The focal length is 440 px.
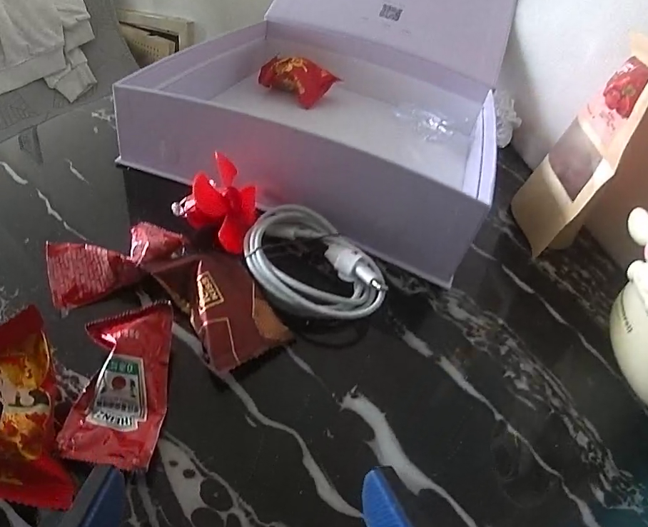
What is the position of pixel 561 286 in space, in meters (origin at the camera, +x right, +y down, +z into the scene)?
(0.166, 0.008, 0.274)

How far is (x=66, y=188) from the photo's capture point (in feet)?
0.794

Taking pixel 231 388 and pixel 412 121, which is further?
pixel 412 121

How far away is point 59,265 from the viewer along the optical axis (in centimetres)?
18.3

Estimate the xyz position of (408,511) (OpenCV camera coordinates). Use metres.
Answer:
(0.021, 0.055, 0.087)

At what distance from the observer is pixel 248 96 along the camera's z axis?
0.361 meters

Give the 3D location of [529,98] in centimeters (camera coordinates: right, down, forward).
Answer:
(20.2, -16.6, 37.3)

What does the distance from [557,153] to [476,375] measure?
0.596 feet

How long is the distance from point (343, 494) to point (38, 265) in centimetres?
18.6

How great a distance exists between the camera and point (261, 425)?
0.162 metres

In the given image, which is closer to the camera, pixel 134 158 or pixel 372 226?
pixel 372 226

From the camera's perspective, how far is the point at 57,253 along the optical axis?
18.5 cm

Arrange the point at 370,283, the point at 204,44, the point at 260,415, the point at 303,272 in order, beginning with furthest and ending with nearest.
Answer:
1. the point at 204,44
2. the point at 303,272
3. the point at 370,283
4. the point at 260,415

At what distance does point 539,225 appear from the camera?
28.5cm

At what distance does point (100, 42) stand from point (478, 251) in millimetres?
933

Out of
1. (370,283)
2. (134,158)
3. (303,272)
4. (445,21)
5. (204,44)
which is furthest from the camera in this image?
(445,21)

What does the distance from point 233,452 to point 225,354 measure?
0.131ft

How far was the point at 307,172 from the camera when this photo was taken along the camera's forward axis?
22.8cm

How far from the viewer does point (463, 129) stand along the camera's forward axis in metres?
0.390

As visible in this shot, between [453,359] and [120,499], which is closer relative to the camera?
[120,499]

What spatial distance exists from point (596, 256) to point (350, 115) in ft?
0.774

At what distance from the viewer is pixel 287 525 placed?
136 millimetres

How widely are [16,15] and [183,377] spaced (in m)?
0.904
